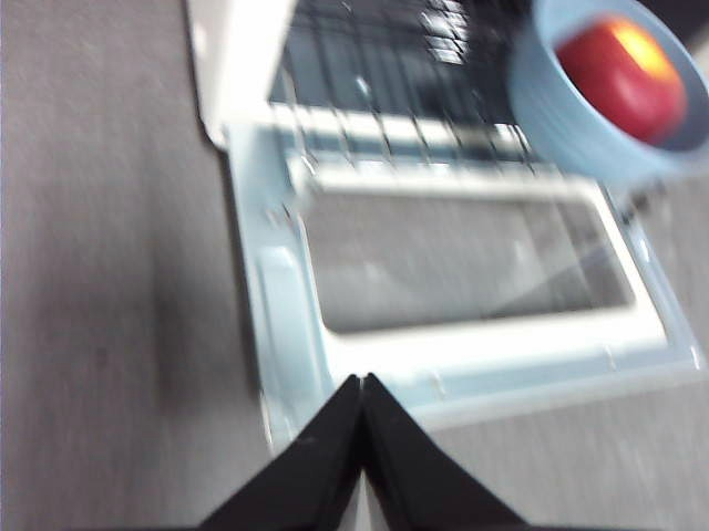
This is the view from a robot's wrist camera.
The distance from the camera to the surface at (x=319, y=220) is 0.320 m.
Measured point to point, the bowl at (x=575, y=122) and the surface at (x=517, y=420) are 0.178 m apart.
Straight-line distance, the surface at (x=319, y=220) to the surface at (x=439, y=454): 0.249 m.
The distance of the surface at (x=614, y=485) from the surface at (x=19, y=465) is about 0.323 m.
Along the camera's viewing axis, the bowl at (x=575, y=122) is 0.269 m out.
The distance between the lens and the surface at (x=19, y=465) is 0.208 m.
